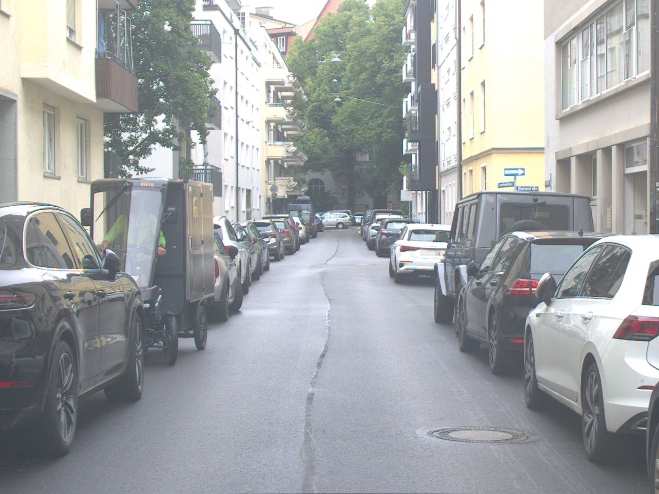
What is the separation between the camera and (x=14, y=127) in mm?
26633

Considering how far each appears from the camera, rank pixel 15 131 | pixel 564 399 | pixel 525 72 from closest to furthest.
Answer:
pixel 564 399 → pixel 15 131 → pixel 525 72

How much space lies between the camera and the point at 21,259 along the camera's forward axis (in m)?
8.69

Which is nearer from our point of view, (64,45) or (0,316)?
(0,316)

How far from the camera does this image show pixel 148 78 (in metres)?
37.0

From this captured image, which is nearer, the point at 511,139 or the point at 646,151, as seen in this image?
the point at 646,151

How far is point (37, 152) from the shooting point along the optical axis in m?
27.4

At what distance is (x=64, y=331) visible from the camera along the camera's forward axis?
8.58 m

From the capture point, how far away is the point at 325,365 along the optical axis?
14839mm

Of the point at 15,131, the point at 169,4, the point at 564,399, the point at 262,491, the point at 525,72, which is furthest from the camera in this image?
the point at 525,72

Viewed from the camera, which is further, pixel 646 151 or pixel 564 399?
pixel 646 151

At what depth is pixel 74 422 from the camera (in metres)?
9.00

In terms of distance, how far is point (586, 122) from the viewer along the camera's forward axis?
33.3 meters

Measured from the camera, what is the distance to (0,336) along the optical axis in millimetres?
8306

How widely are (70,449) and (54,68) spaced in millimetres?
19271

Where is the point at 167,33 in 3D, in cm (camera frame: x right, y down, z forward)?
(-441, -577, 3850)

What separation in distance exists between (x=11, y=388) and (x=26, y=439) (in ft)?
1.58

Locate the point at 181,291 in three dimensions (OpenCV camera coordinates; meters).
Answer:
(-1.67, 0.50, 15.97)

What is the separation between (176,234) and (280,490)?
27.1 feet

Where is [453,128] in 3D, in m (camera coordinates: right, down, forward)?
(6.79, -6.46, 77.08)

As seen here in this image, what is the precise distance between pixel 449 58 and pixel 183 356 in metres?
63.5

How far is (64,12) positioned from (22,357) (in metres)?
20.3

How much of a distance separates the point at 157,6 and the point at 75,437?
31404mm
